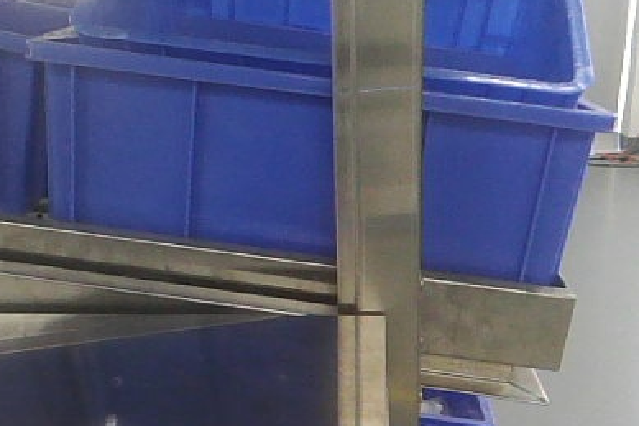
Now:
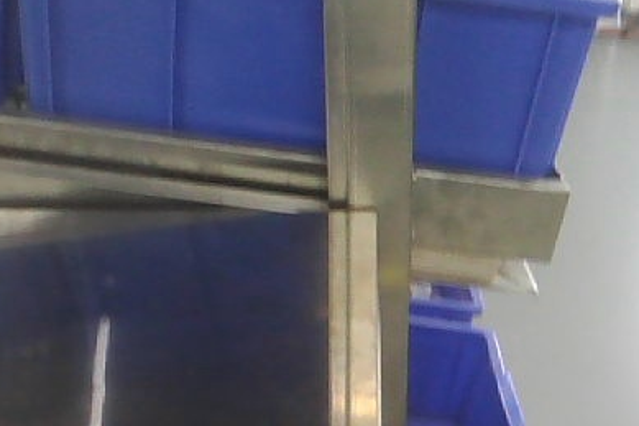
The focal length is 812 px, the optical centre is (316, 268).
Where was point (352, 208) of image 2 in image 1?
[361, 311]
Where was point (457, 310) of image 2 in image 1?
[468, 425]
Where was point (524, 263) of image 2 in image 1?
[534, 371]
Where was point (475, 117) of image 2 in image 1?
[480, 226]
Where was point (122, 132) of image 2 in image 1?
[139, 239]
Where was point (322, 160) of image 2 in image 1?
[332, 266]
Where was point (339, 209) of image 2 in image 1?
[348, 313]
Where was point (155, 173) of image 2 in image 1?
[169, 278]
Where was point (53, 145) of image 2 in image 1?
[71, 251]
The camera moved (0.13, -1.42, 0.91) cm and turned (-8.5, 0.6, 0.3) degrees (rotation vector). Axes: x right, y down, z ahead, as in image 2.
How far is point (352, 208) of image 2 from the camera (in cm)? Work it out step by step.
In image 1: (361, 311)
Lens distortion: small
With the camera's turn undone = (361, 311) rotated by (8.5, -0.6, -0.3) degrees = (352, 190)
Parallax in y = 190 - 208 = -18 px
Pixels from centre = 190 - 268 = -78 px
Depth = (focal length * move down - pixels from centre * move ahead) / parallax = (812 * (-1.42) - (-78) * 0.91) / (-18) = (-1153.04 - (-70.98)) / (-18) = -1082.06 / (-18) = 60.1 cm
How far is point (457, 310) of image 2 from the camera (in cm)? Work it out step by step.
In image 1: (468, 425)
Lens distortion: small
With the camera's turn undone = (468, 425) rotated by (8.5, -0.6, -0.3) degrees = (457, 302)
Parallax in y = 302 - 310 = -8 px, too small to triangulate
Depth by eye ≈ 126.7 cm
